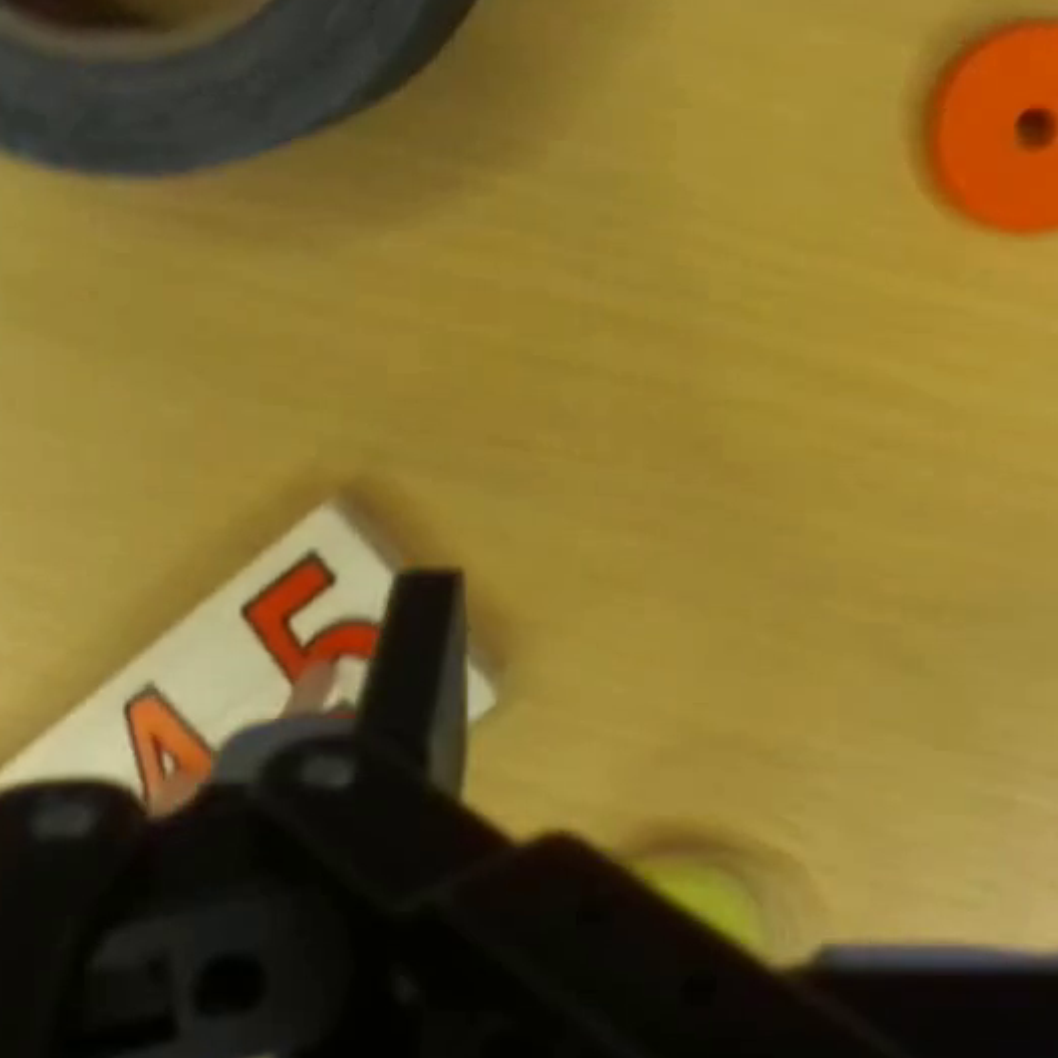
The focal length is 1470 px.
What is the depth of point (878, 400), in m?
0.29
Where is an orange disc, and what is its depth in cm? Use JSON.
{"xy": [1038, 95], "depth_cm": 25.9}
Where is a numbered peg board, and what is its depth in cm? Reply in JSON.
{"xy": [263, 657], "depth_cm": 30.5}
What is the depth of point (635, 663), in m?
0.31
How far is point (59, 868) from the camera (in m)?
0.10
